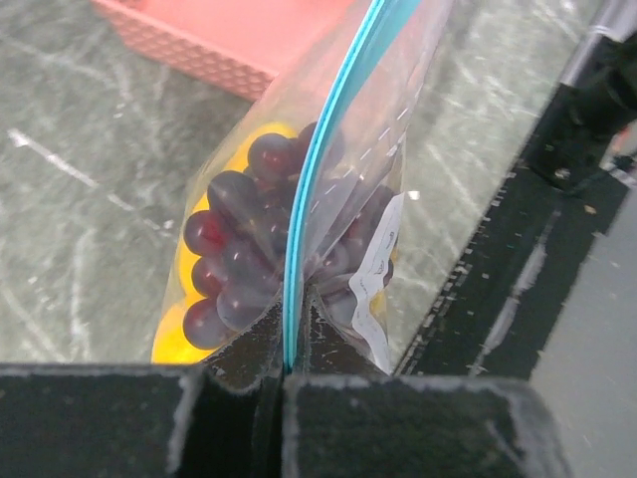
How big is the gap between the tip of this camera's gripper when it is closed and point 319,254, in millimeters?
16

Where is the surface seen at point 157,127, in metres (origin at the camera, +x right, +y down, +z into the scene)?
(-0.159, -0.110, 0.424)

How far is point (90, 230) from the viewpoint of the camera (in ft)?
1.305

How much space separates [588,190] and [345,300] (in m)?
0.417

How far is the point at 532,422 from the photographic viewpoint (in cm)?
3.2

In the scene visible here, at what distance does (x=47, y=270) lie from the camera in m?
0.387

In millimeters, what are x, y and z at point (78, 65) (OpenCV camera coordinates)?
(-240, -174, 427)

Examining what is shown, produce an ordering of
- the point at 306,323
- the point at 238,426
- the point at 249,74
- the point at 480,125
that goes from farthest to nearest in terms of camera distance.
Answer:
1. the point at 480,125
2. the point at 249,74
3. the point at 306,323
4. the point at 238,426

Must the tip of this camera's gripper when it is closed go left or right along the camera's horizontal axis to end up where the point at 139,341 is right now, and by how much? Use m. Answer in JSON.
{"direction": "left", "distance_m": 0.155}

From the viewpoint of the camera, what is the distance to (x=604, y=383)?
0.424m

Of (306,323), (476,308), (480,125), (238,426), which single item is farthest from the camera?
(480,125)

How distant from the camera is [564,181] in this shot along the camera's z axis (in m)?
0.453

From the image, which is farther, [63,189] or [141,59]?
[141,59]

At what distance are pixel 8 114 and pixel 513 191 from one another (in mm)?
511

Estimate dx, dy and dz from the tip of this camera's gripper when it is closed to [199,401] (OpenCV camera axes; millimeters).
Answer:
(-4, -5, -114)

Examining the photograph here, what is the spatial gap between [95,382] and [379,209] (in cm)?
14.9

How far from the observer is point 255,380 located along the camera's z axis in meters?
0.070

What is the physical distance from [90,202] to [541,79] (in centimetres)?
50.1

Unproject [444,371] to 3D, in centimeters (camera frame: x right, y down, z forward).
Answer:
(12.0, 12.7, 40.8)

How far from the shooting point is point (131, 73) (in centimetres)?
43.2

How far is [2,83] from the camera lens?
0.415 m

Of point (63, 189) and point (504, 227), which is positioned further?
point (504, 227)

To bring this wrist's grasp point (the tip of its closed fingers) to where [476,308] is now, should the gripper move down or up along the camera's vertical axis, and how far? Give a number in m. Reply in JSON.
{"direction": "down", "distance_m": 0.050}

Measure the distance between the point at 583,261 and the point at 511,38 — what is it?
0.873 ft

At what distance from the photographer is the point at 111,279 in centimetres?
39.2

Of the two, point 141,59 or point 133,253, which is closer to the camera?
point 133,253

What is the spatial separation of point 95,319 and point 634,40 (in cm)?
52.6
